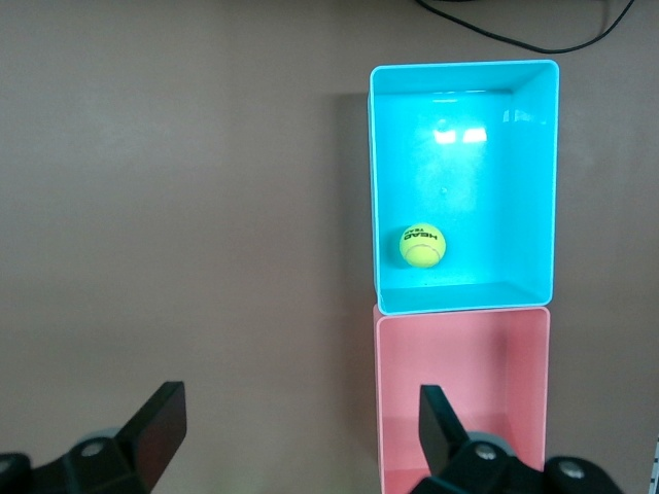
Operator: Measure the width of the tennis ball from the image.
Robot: About 2.6 in, judging by the image.
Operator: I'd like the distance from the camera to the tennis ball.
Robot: 22.5 in or so.
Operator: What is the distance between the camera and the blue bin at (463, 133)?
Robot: The depth is 23.9 in.
